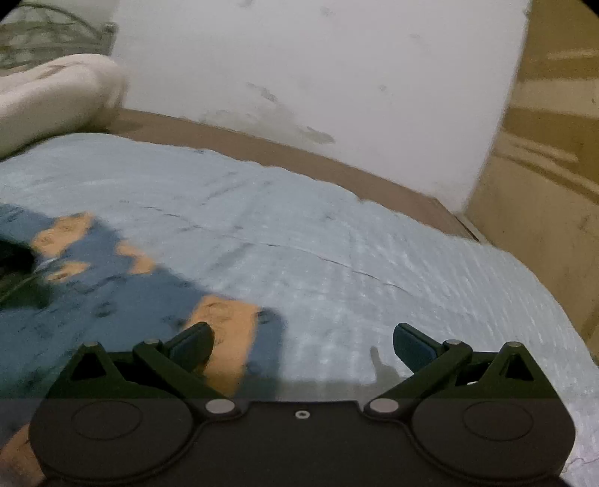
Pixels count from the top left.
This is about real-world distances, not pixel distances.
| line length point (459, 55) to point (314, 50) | 70.5 centimetres |
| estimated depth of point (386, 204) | 83.3 centimetres |
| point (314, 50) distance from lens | 103.9 centimetres |
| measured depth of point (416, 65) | 99.2 centimetres |
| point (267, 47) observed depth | 105.3 centimetres |
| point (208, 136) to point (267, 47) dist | 57.8 centimetres |
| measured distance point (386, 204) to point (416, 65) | 78.8 centimetres |
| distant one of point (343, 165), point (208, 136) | point (343, 165) |
